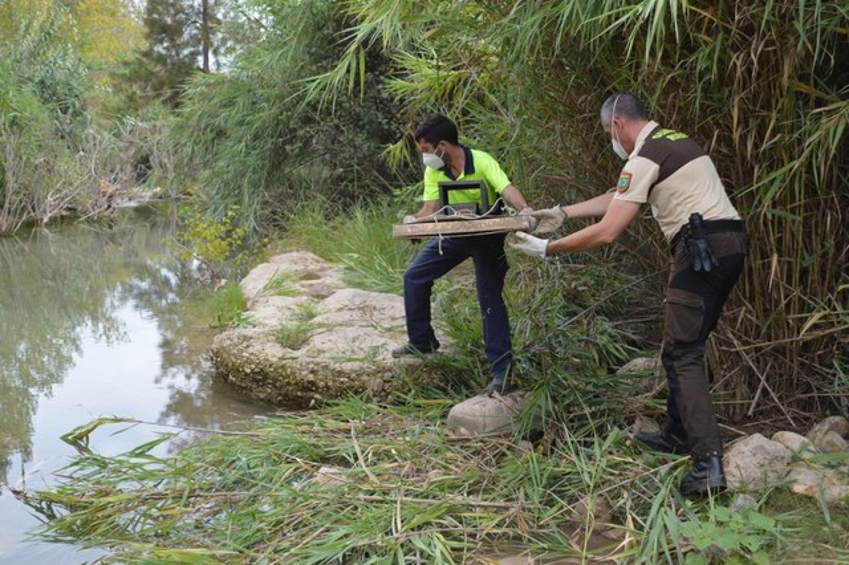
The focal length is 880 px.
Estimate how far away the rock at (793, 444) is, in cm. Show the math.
Edge pixels: (778, 431), (814, 455)
True span ≈ 16.9 cm
Span in pixels = √((814 - 778)² + (455 - 431)²) = 43 px
Depth = focal length · true span / span in pixels = 880 · 16.9 / 43 = 345.9 cm
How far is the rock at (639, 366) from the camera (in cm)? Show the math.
Edge pixels: (618, 369), (661, 364)
True span ≈ 22.3 cm
Span in pixels = √((661 - 618)² + (369 - 364)²) = 43 px
Depth = focal length · true span / span in pixels = 880 · 22.3 / 43 = 456.4 cm
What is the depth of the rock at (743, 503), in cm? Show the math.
Edge pixels: (729, 504), (757, 504)
True span ≈ 10.1 cm
Span in pixels = 757 - 729 = 28 px
Depth = focal length · true span / span in pixels = 880 · 10.1 / 28 = 317.4 cm
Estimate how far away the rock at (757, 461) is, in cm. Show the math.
Edge pixels: (723, 461), (791, 461)
True span ≈ 25.8 cm
Span in pixels = 791 - 723 = 68 px
Depth = focal length · true span / span in pixels = 880 · 25.8 / 68 = 333.9 cm
